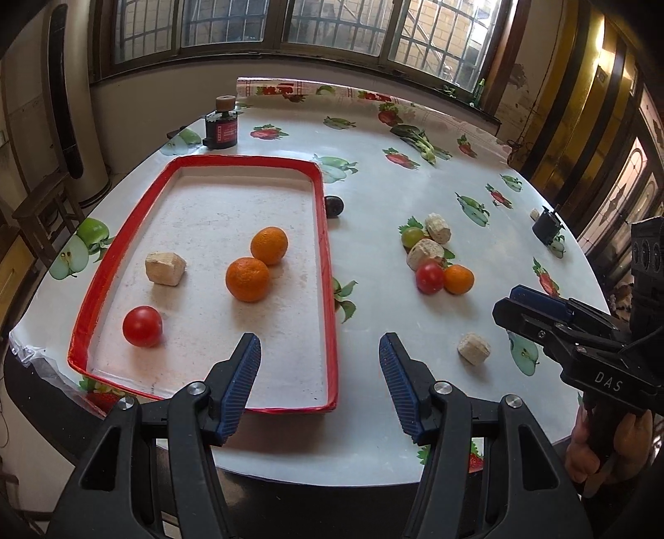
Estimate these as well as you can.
Q1. Work out how far the point at (282, 89) is from the camera's viewpoint. Measure in cm.
A1. 49.4

Q2. How far do you reckon the point at (282, 89) is from the point at (154, 210)? Measure in cm.
A2. 44.8

Q3. does the point at (208, 78) exceed 200 centimeters in distance from the camera
A3. No.

Q4. the depth at the point at (214, 98)? Measure in cm.
A4. 116.3

Q5. Find the depth of the point at (154, 210). Measure in cm.
A5. 25.6

Q6. How far off is the point at (249, 84) from whoever took this picture? Measure in cm.
A6. 47.8

Q7. From the camera's point of view, is the point at (299, 423) or the point at (160, 134) farther away?
A7. point at (160, 134)

